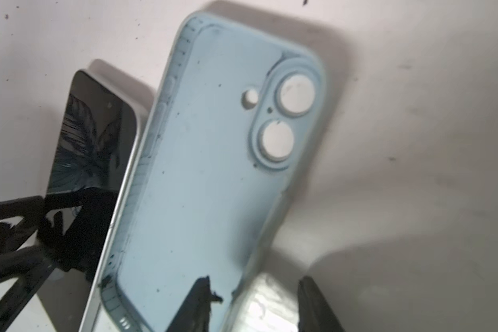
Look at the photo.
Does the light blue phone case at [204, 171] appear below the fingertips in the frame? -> no
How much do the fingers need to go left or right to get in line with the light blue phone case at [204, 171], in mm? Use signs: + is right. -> -21
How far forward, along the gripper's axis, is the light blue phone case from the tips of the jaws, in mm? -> 41
